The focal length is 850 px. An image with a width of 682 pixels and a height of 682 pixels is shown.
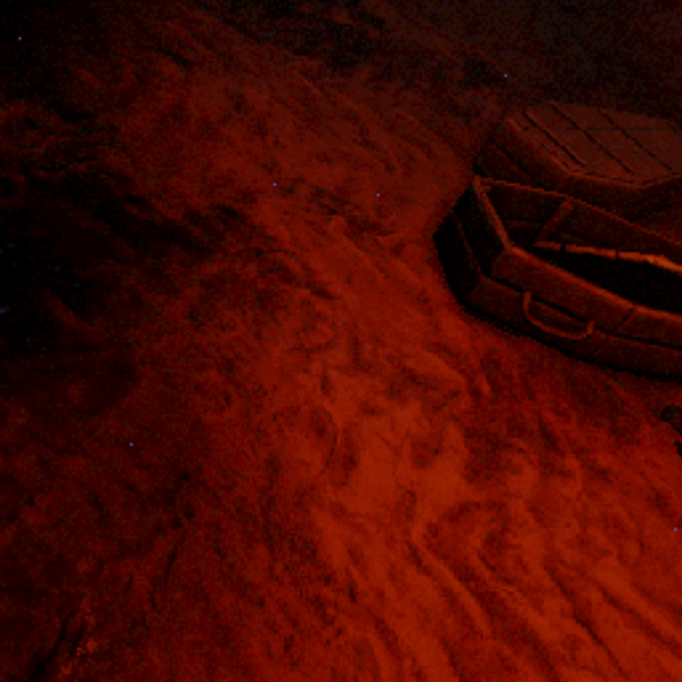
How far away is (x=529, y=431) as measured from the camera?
10.4 ft

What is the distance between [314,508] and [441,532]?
435 millimetres

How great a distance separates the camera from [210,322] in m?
2.73

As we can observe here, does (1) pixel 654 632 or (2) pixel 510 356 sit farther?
(2) pixel 510 356

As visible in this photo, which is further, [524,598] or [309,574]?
[524,598]

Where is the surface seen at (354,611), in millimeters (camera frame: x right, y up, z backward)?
(23, -652, -2261)

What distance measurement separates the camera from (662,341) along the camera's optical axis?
12.2ft

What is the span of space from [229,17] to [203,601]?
11.3 ft

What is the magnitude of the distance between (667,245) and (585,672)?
2373 millimetres

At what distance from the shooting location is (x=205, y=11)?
173 inches

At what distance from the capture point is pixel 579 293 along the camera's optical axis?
346 centimetres

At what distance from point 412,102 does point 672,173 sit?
1542 millimetres

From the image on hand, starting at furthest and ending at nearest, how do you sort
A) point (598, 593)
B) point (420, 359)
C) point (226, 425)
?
point (420, 359)
point (598, 593)
point (226, 425)

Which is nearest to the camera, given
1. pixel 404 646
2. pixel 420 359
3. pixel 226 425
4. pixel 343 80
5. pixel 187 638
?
pixel 187 638

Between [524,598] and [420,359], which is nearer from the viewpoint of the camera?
[524,598]

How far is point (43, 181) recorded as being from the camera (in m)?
2.80

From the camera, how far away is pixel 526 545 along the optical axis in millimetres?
2735

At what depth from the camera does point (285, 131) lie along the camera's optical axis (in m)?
3.86

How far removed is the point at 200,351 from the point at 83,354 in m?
0.38

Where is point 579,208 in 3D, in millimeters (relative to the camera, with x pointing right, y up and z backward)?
(1109, 645, -4022)

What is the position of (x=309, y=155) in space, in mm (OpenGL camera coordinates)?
(-152, 867, -3819)

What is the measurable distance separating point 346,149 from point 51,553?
2615mm

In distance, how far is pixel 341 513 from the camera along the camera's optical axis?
2.47m
